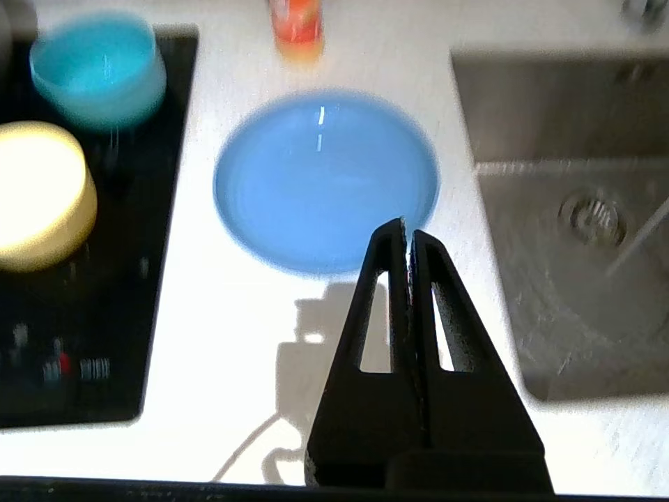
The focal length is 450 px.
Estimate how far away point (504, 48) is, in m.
0.538
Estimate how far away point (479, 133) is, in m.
0.647
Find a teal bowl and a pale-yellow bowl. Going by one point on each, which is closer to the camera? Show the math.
Teal bowl: at (99, 70), depth ≈ 46.5 cm
Pale-yellow bowl: at (5, 194), depth ≈ 38.4 cm
Depths: 38.4 < 46.5
Closer: pale-yellow bowl
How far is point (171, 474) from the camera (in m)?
0.313
